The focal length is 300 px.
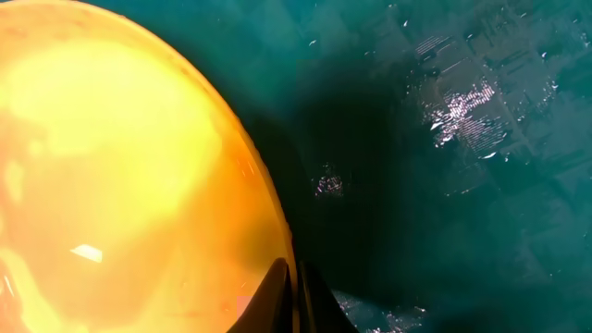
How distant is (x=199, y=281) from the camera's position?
10.8cm

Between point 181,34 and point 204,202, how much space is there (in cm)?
5.8

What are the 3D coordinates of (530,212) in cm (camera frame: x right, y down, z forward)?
(6.5, 1.3, 8.2)

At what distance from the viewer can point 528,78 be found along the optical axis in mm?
79

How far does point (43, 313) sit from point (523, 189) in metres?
0.19

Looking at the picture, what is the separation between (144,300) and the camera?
0.376ft

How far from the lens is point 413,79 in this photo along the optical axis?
8.6 centimetres

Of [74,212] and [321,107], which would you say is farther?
[74,212]

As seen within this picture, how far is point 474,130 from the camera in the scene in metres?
0.08

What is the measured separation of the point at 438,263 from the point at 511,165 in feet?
0.11

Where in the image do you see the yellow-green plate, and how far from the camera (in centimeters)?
(112, 176), 11.4 centimeters

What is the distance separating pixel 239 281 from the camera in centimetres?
10.5

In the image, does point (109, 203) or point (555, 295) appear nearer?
point (555, 295)

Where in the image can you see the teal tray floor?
(462, 139)

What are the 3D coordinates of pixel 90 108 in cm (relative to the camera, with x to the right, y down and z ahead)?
(-7.7, -2.1, 11.2)

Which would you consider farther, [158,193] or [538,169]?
[158,193]

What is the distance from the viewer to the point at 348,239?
0.10m

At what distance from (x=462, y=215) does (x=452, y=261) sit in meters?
0.01

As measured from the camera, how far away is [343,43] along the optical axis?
0.09m
